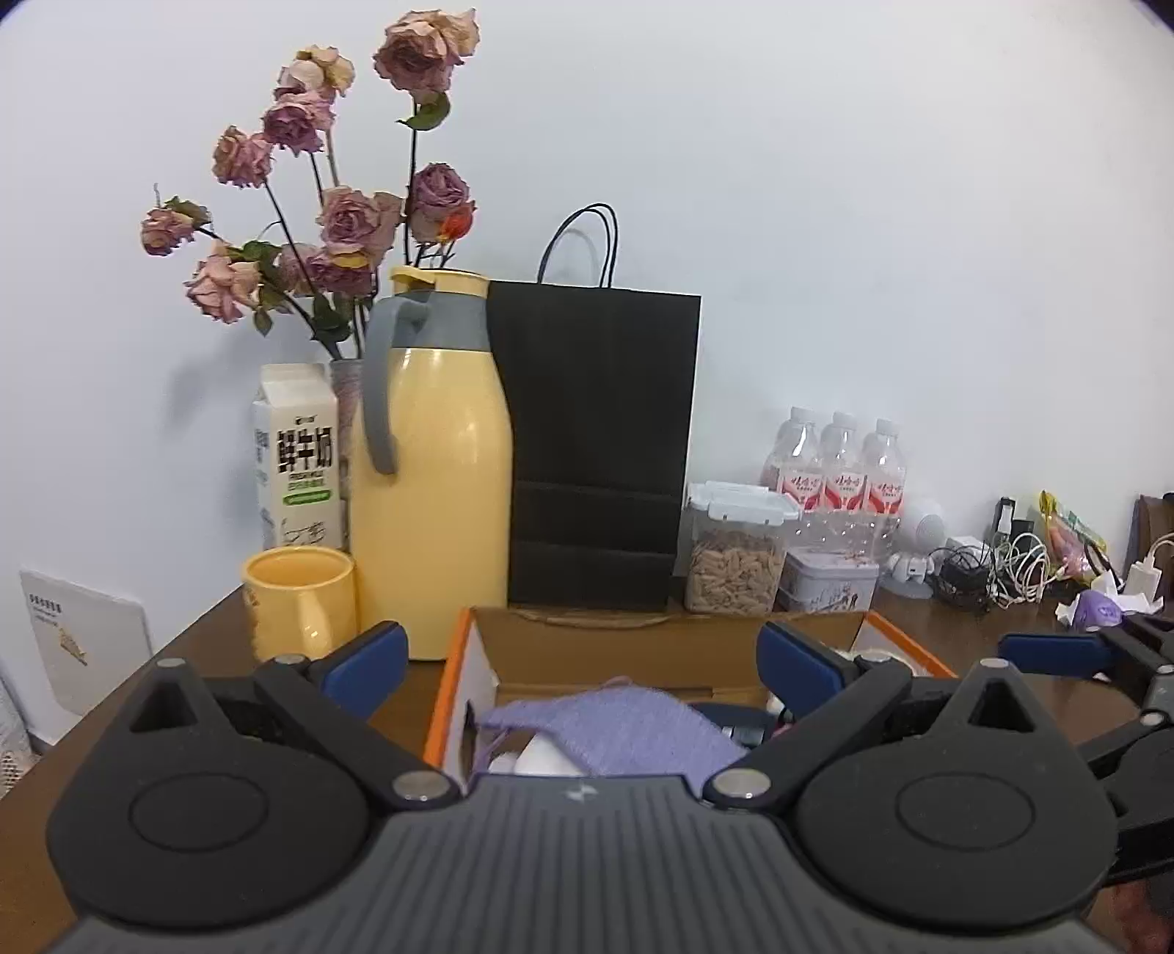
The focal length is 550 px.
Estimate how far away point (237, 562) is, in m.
0.665
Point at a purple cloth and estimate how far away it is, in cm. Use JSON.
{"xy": [621, 730], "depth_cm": 26.6}
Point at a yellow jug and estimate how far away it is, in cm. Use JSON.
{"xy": [430, 439], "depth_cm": 39.1}
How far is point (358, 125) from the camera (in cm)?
55.2
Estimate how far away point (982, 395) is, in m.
0.648
